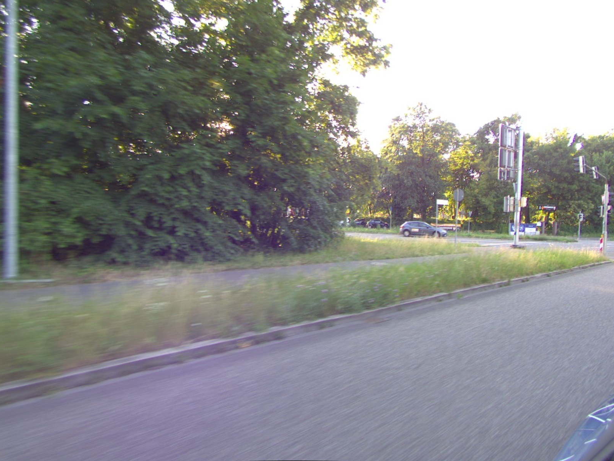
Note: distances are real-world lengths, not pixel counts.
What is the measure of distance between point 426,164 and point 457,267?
4645 cm

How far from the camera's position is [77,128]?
814 cm

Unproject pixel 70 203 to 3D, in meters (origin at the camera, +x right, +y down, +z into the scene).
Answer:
(-5.40, -0.60, 8.54)

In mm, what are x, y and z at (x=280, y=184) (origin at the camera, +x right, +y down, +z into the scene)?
(-861, -1443, 12343)

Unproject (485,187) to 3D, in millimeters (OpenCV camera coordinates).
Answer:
(26113, -6045, 56597)

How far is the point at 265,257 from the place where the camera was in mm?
11911

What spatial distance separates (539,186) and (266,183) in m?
54.5

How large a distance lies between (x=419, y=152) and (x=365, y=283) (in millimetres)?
50624

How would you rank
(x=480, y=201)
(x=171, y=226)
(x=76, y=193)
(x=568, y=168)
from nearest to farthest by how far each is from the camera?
(x=76, y=193) < (x=171, y=226) < (x=480, y=201) < (x=568, y=168)

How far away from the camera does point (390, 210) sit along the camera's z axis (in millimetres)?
66430

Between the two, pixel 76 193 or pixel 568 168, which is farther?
pixel 568 168

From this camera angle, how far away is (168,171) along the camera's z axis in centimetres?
960

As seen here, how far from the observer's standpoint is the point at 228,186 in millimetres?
11126

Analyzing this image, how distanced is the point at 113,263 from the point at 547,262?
1288 cm

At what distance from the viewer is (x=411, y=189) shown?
51.1m

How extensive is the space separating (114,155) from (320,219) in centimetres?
903

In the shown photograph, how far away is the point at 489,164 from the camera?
55.4 m

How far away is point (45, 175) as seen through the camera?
8.80m

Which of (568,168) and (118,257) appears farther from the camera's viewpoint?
(568,168)

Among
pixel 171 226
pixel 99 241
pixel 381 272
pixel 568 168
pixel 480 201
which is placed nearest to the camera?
pixel 381 272

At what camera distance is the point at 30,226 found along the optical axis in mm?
7795

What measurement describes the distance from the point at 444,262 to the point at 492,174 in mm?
53246
